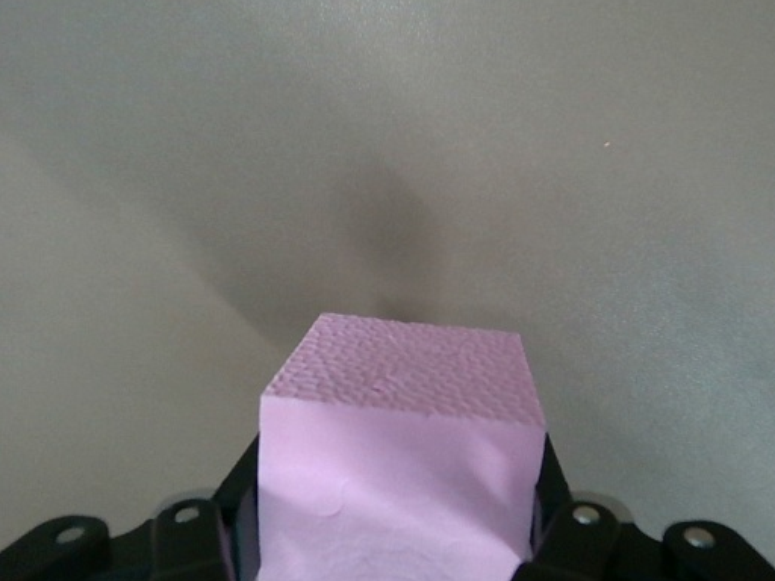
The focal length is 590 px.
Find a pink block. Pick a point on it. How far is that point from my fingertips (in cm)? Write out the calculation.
Where the fingertips would meet: pixel (402, 477), depth ≈ 16.4 cm
Pink block: pixel (401, 430), depth ≈ 12.4 cm
Ahead = object depth - fingertip depth = 12.4 - 16.4 = -4.0 cm
Right of the fingertips ≈ 0.2 cm
Down from the fingertips ≈ -2.5 cm
Distance = √(ahead² + right² + down²) = √((-4.0)² + 0.2² + (-2.5)²) = 4.7 cm
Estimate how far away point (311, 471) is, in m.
0.12
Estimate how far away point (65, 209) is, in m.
0.23
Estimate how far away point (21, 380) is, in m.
0.25
